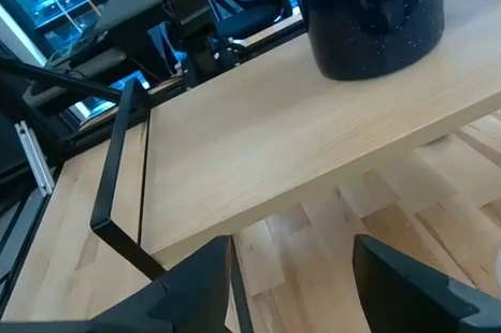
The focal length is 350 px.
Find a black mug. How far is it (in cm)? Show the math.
Location: (375, 32)
Endpoints: (310, 38), (440, 38)
Size in pixels = 440 - 310 = 130 px
Actual size ≈ 8.2 cm
Depth = focal length · actual size / size in pixels = 350 · 8.2 / 130 = 22.1 cm
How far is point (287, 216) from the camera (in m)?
0.379
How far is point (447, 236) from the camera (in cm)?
29.3
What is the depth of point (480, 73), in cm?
19.2
